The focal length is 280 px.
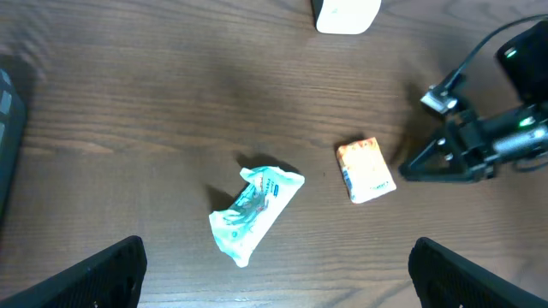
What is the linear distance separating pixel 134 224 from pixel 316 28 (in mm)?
373

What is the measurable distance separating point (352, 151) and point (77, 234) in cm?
32.6

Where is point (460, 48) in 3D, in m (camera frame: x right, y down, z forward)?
(0.326, -0.189, 0.490)

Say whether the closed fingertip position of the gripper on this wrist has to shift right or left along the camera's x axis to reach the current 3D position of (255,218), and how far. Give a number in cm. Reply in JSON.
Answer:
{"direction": "left", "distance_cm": 2.2}

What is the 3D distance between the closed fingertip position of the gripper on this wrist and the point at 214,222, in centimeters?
20.5

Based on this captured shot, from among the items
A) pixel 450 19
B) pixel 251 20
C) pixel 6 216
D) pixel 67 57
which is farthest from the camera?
pixel 450 19

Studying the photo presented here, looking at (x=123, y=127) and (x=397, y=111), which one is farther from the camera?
(x=397, y=111)

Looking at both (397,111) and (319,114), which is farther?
(397,111)

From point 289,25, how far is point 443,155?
0.283 metres

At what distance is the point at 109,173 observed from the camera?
0.314 metres

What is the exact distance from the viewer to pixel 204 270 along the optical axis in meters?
0.309

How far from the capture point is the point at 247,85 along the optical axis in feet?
1.248

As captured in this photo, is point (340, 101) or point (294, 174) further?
point (340, 101)

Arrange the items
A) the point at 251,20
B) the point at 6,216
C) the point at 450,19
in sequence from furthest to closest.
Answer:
the point at 450,19, the point at 251,20, the point at 6,216

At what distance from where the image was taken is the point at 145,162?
32.6 cm

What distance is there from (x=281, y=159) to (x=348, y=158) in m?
0.085

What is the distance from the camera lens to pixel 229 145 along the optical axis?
1.158ft

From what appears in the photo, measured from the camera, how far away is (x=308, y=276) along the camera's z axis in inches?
13.08

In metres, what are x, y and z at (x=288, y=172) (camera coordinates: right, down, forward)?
(0.015, 0.022, 0.334)

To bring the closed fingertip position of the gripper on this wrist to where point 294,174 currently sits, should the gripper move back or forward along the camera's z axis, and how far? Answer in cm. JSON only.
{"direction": "forward", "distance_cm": 24.3}

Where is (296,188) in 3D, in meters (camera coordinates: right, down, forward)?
(0.023, 0.041, 0.330)

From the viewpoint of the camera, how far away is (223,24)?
0.398 metres

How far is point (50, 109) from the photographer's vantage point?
319 mm

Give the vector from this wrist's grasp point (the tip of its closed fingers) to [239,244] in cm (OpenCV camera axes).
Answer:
(-3.8, 5.9, 19.2)

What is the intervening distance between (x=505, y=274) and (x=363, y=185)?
255 mm

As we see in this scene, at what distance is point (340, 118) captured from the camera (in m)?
0.398

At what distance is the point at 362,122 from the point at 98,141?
1.126 ft
